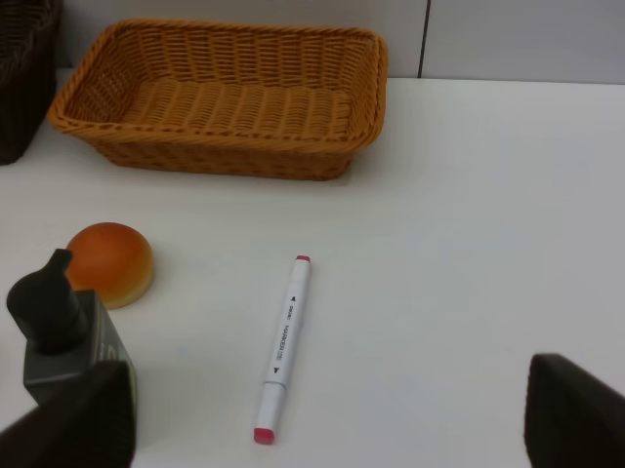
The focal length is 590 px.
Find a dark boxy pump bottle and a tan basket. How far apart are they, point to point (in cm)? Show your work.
Dark boxy pump bottle: at (65, 326), depth ~ 31.4 cm
Tan basket: at (193, 97), depth ~ 65.1 cm
Difference in the image plane ~ 20.3 cm
Depth difference = 65.1 - 31.4 = 33.7 cm
Distance = sqrt(difference in the image plane**2 + depth difference**2) = sqrt(20.3**2 + 33.7**2) = 39.3 cm
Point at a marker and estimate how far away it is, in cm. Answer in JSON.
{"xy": [283, 353], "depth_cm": 41.8}
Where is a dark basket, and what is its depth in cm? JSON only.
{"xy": [29, 21], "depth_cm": 62.8}
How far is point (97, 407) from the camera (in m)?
0.10
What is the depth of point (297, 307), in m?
0.45
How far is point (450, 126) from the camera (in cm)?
60.7
